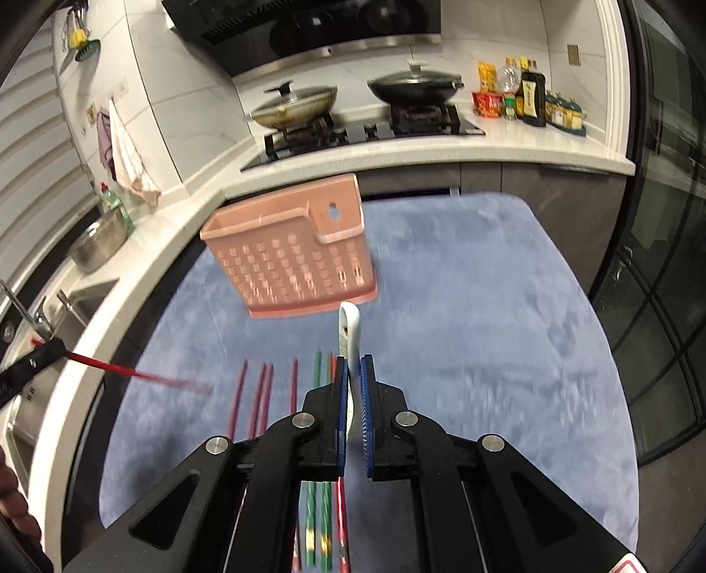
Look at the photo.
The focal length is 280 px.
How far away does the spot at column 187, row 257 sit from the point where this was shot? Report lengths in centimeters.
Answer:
59.6
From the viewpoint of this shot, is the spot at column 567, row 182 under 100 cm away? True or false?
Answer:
True.
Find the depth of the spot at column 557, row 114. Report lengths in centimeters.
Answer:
70.2
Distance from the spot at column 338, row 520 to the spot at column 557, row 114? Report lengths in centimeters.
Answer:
131.0
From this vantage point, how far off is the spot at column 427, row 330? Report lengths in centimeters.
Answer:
30.7
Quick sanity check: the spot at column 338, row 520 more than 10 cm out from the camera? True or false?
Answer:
True.
